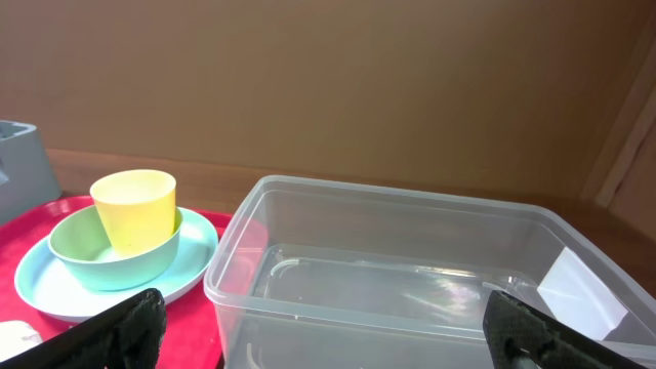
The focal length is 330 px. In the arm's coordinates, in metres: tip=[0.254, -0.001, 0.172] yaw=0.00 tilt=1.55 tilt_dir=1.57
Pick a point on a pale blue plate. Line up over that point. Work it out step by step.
Pale blue plate: at (53, 292)
Spot straight below the gripper: below the picture
Offset right in the picture ≈ -0.243 m
Offset up in the picture ≈ 0.165 m
Picture right, in the arm's axes = (cos(yaw), sin(yaw)) = (cos(0.00), sin(0.00)) = (1.000, 0.000)
Picture up, in the arm's axes = (-sin(yaw), cos(yaw)) = (0.000, 1.000)
Move = offset right × picture right + offset up × picture up = -0.243 × (1.000, 0.000) + 0.165 × (0.000, 1.000) = (-0.243, 0.165) m
Target = tip + move = (0.254, -0.001) + (-0.243, 0.165) = (0.011, 0.164) m
Distance to move = √((-0.243)² + 0.165²) = 0.294 m
Lined up before moving (within 0.02 m)? 0.294 ≥ 0.02, so no
